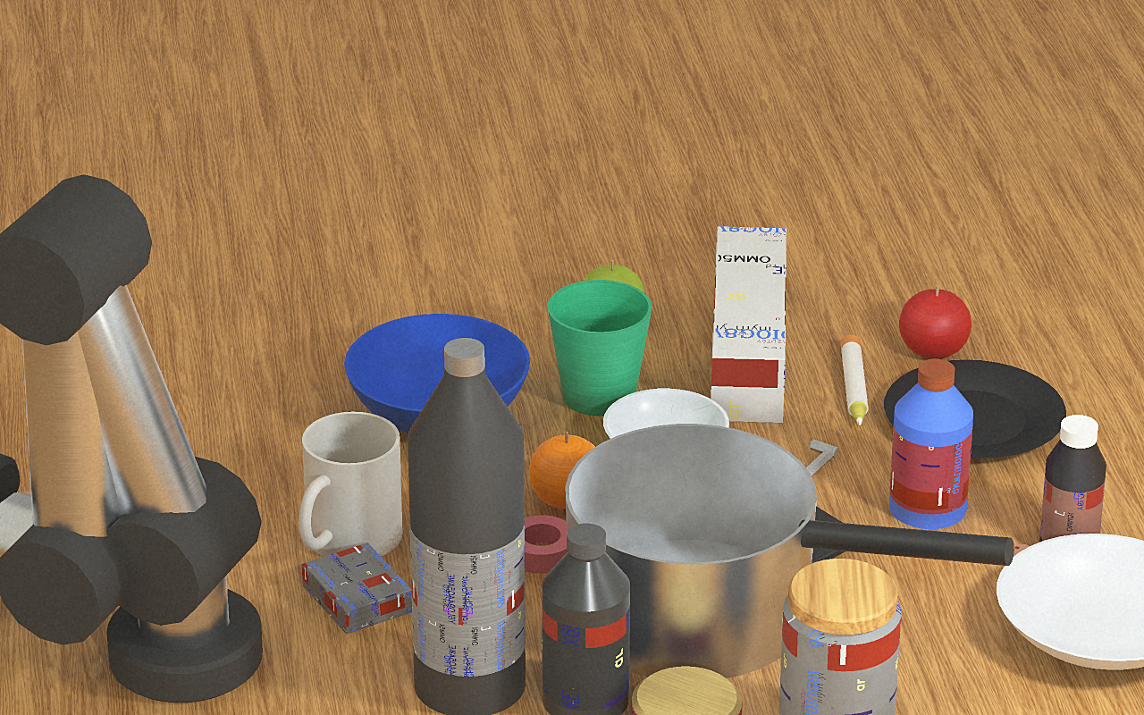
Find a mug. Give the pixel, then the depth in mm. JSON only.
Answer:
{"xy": [351, 483], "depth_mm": 3019}

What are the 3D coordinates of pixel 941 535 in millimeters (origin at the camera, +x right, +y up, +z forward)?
(285, -138, 2855)

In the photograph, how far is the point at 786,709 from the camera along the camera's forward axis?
2.82 metres

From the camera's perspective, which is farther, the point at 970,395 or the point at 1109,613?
the point at 970,395

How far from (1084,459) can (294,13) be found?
123.3 cm

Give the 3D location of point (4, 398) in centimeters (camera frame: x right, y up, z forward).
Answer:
(-50.2, -3.6, 327.2)

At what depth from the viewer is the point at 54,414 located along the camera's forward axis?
2797 mm

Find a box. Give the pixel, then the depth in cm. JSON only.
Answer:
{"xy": [357, 588], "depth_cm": 298.8}

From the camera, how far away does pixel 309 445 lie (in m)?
3.06

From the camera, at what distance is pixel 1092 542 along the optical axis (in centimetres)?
302.7

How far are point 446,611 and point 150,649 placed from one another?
24.6cm

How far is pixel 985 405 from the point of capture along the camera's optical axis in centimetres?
325.7

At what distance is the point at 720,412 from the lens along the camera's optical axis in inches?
126.13

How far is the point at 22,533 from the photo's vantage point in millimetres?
2864

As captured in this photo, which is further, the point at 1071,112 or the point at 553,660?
the point at 1071,112

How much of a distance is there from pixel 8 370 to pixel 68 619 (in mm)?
519

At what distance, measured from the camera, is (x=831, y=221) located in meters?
3.54

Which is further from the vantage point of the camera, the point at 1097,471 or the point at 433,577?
the point at 1097,471

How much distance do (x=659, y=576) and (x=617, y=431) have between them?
0.35 metres
